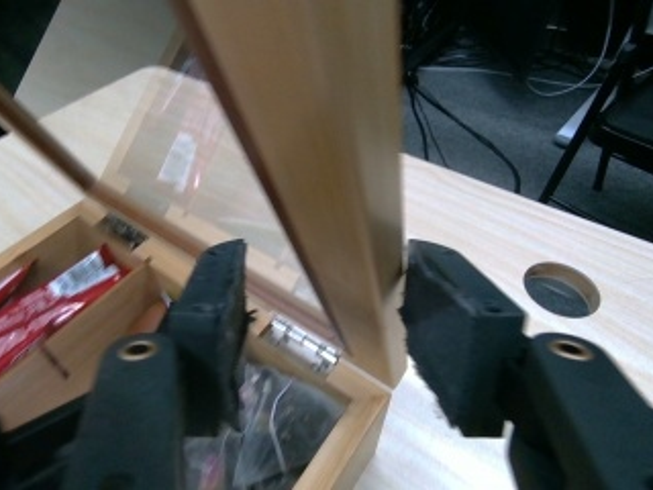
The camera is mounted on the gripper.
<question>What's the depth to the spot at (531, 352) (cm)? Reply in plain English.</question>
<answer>Along the camera's viewing axis, the spot at (531, 352) is 6.8 cm out.</answer>
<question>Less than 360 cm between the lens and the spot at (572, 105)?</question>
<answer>yep</answer>
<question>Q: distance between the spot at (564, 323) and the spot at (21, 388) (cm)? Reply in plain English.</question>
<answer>The 3D distance between the spot at (564, 323) and the spot at (21, 388) comes to 32.9 cm.</answer>
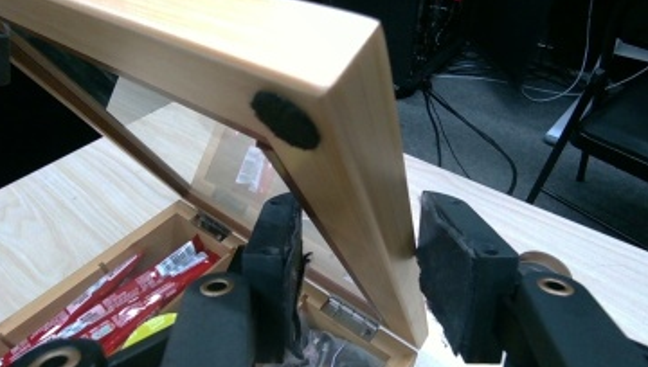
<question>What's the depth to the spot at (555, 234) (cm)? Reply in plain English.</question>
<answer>Along the camera's viewing axis, the spot at (555, 234) is 39.7 cm out.</answer>
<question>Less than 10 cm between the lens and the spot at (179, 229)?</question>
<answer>nope</answer>
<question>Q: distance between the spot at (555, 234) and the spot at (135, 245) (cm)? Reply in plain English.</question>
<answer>The 3D distance between the spot at (555, 234) and the spot at (135, 245) comes to 39.6 cm.</answer>
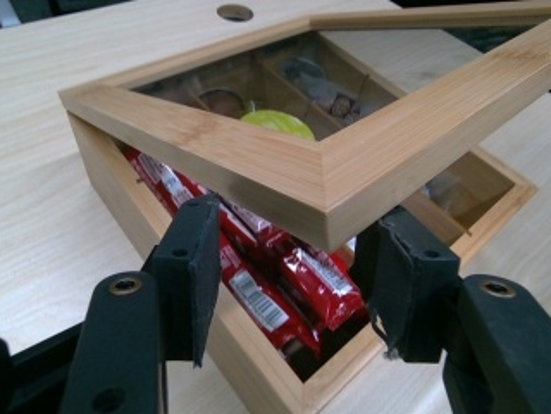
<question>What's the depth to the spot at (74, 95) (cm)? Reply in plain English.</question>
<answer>Along the camera's viewing axis, the spot at (74, 95) is 22.2 cm out.</answer>
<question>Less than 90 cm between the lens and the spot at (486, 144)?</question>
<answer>yep</answer>
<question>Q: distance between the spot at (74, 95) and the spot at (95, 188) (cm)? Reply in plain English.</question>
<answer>The 3D distance between the spot at (74, 95) and the spot at (95, 188) comes to 8.5 cm.</answer>
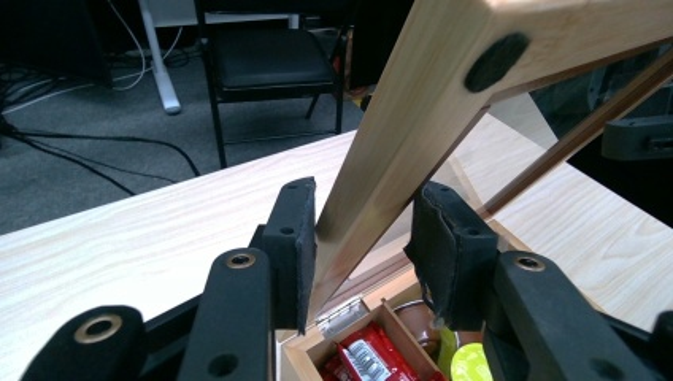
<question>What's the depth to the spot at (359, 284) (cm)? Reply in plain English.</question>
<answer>Along the camera's viewing axis, the spot at (359, 284) is 25.4 cm out.</answer>
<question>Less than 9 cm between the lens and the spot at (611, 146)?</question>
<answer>nope</answer>
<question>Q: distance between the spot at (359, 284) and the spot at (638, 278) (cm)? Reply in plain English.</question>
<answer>The 3D distance between the spot at (359, 284) and the spot at (638, 278) comes to 35.6 cm.</answer>
